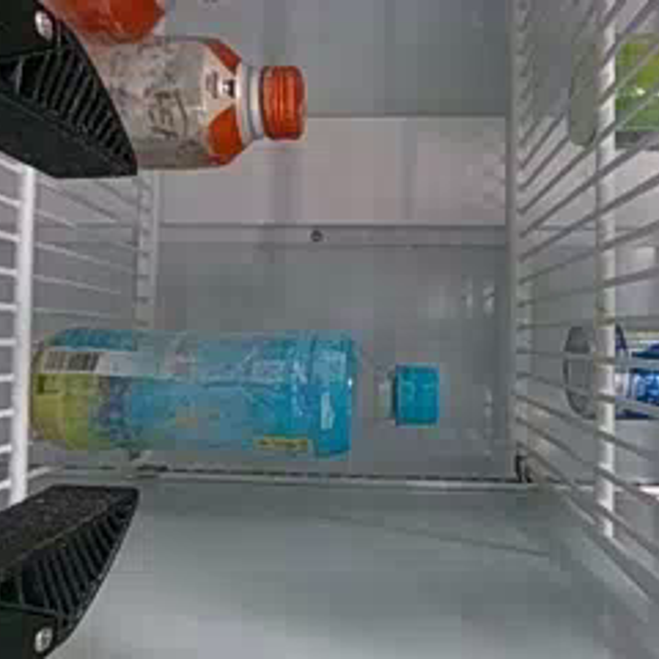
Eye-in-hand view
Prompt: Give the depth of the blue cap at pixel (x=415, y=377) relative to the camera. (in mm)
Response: Roughly 301 mm from the viewpoint.

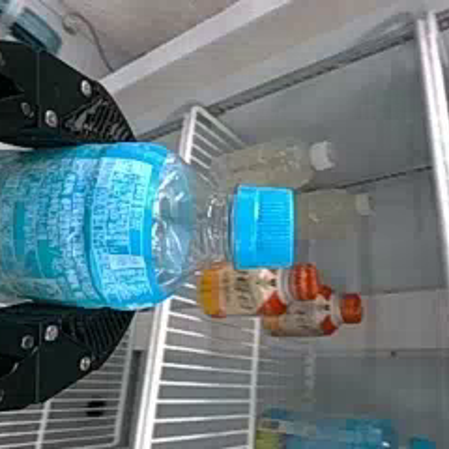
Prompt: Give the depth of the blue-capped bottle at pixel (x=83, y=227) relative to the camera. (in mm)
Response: Roughly 131 mm from the viewpoint.

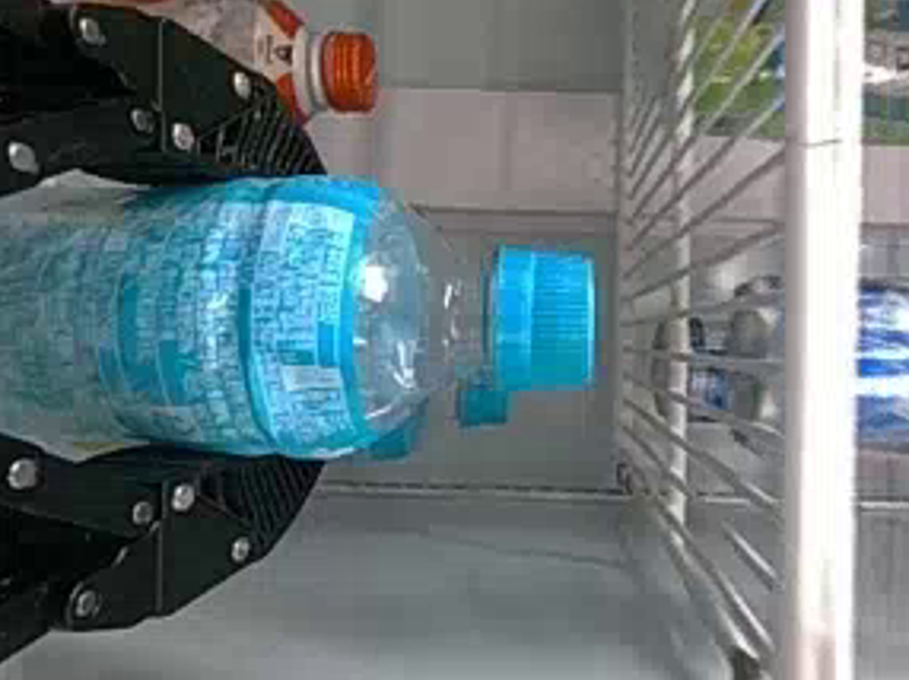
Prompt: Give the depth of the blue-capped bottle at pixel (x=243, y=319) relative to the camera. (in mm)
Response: Roughly 132 mm from the viewpoint.

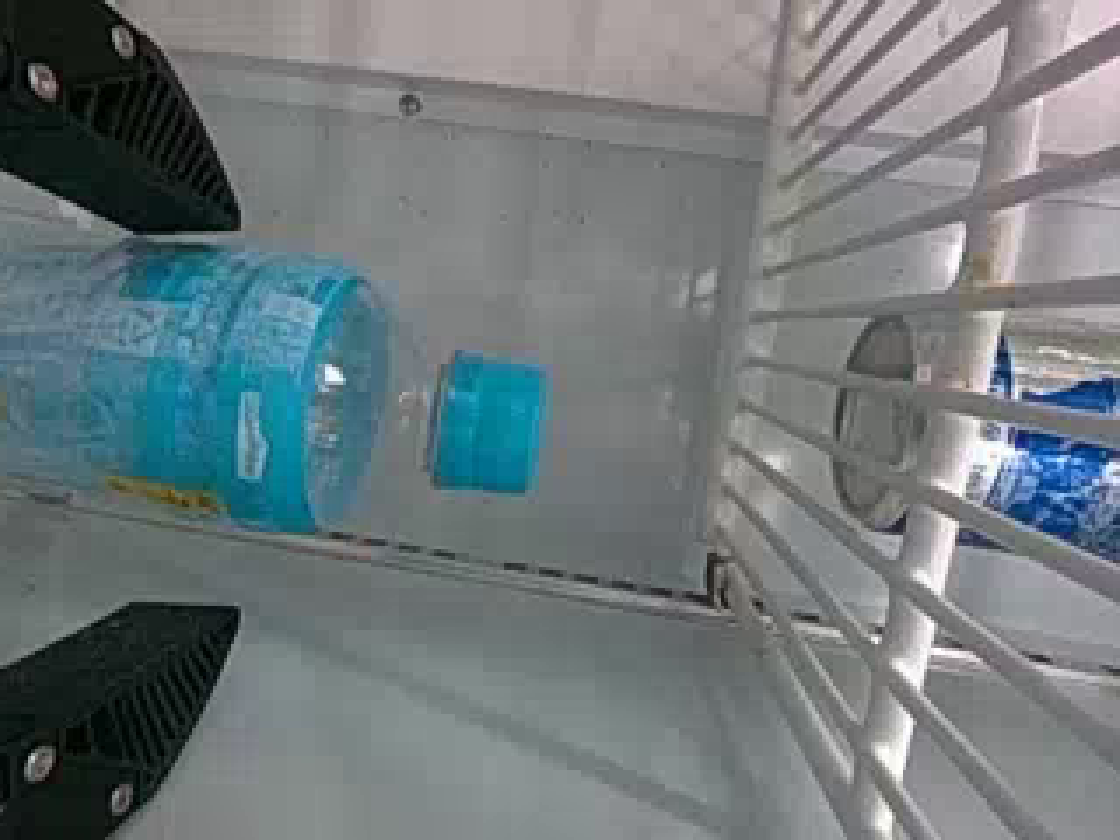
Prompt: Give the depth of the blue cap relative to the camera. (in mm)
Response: Roughly 162 mm from the viewpoint.

